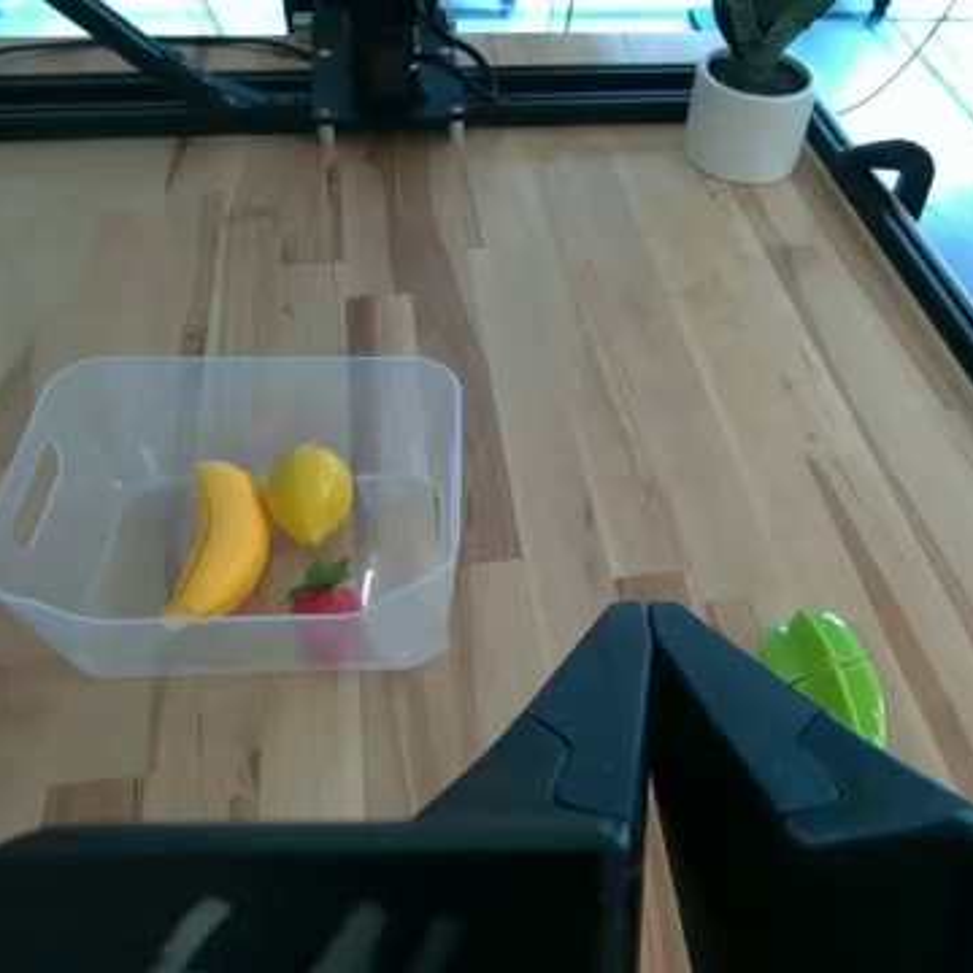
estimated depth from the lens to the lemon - 0.441 metres
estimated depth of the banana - 0.424 metres
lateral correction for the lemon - left
